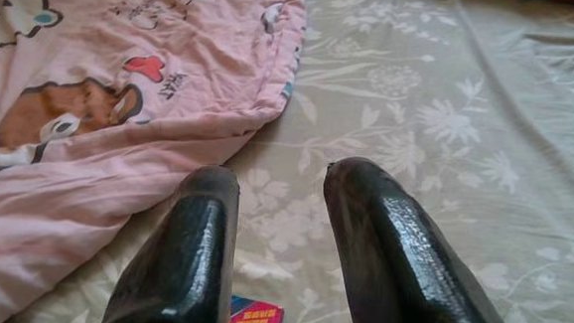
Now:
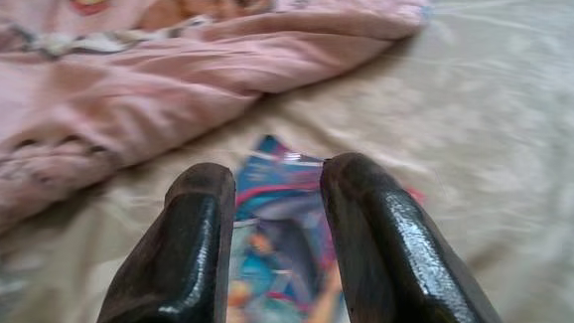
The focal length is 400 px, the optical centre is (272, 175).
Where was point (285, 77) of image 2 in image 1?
[153, 195]
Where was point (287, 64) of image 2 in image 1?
[154, 181]
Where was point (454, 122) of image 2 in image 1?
[313, 215]
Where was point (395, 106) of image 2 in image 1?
[262, 204]
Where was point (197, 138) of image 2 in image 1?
[71, 273]
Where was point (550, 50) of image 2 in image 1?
[394, 120]
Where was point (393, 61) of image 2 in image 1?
[260, 149]
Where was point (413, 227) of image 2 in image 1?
on the gripper
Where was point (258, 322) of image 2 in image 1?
out of view
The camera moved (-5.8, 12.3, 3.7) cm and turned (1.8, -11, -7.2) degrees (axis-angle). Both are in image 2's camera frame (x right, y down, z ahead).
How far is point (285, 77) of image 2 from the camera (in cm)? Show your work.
Match in image 1: (153, 195)
Lens distortion: small
Corrected for the turn = (153, 195) rotated by (-1.8, 11, 7.2) degrees = (230, 197)
Disparity in y = 197 - 77 = 120 px
Pixels from centre = 197 - 175 = 22 px
Depth = (focal length * move down - pixels from centre * move ahead) / disparity = (400 * 12.3 - 22 * 3.7) / 120 = (4920 - 81.4) / 120 = 4838.6 / 120 = 40.3 cm
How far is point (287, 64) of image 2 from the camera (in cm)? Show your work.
Match in image 1: (154, 181)
Lens distortion: small
Corrected for the turn = (154, 181) rotated by (-1.8, 11, 7.2) degrees = (233, 184)
Disparity in y = 184 - 64 = 120 px
Pixels from centre = 184 - 175 = 9 px
Depth = (focal length * move down - pixels from centre * move ahead) / disparity = (400 * 12.3 - 9 * 3.7) / 120 = (4920 - 33.3) / 120 = 4886.7 / 120 = 40.7 cm
